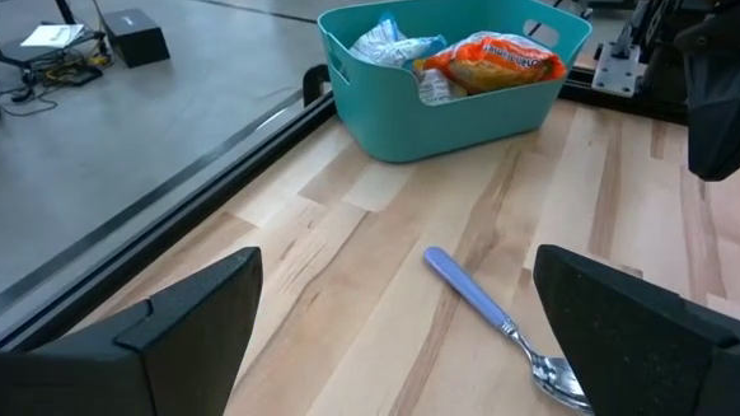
Operator: Please report the left/right offset of the smooth teal tub seen at x=460, y=116 from the gripper. (Unit: millimetres)
Robot: right: 89
Operator: If the end effector travels 800 mm straight along where it's pointed, does it stop short of the smooth teal tub seen at x=460, y=116?
Robot: no
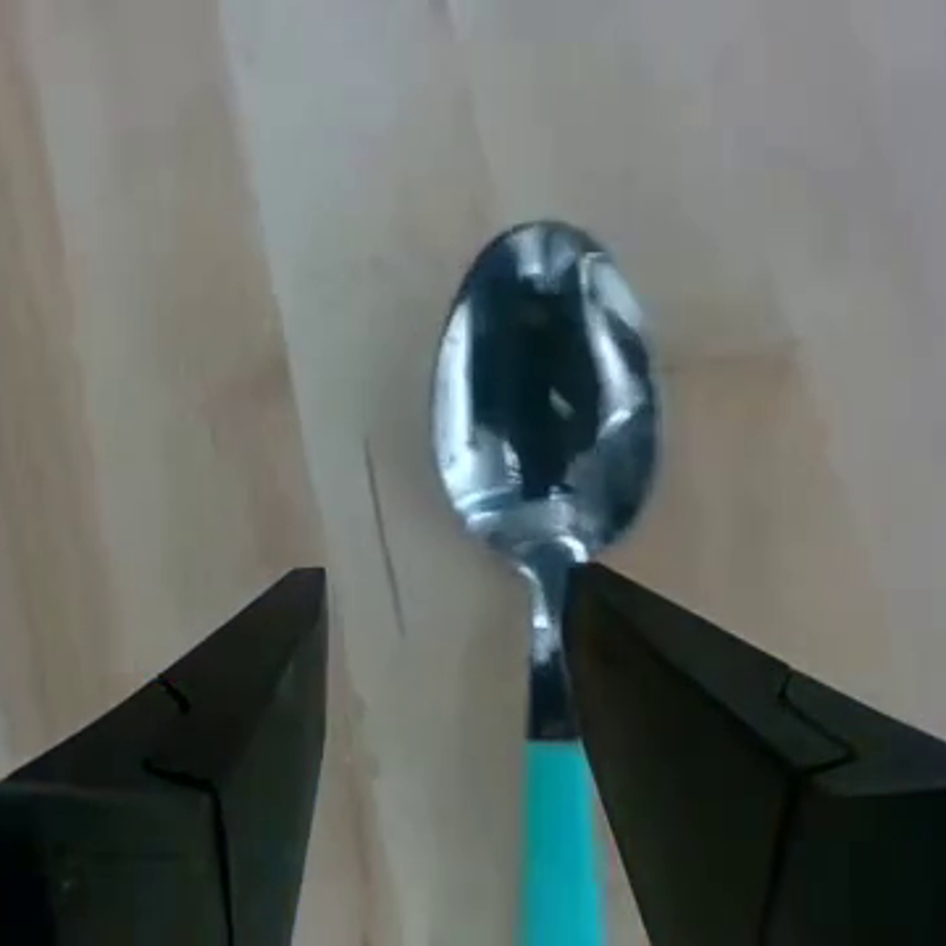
Operator: Please report the left/right offset of the bowl seen at x=545, y=395 from the gripper. (Unit: millimetres)
Robot: right: 16
Operator: If the end effector travels 74 mm straight along where it's pointed, does it stop short of the bowl seen at x=545, y=395?
Robot: no
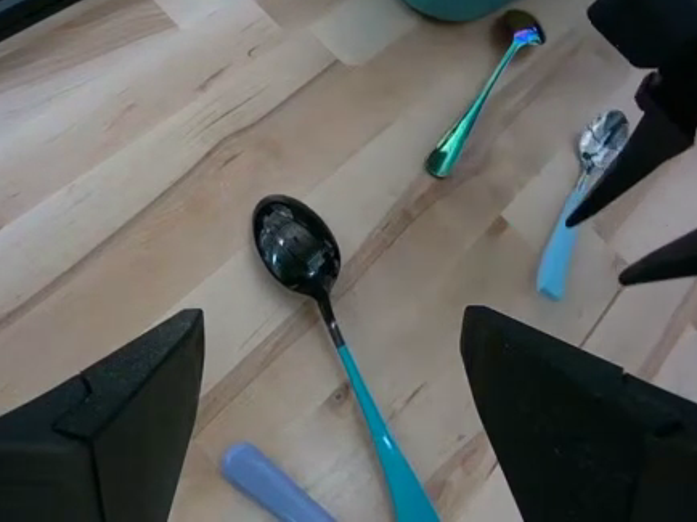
Operator: If the end effector travels 400 mm straight along where it's pointed, does it stop short of the black-bowled teal spoon seen at x=323, y=305?
Robot: no
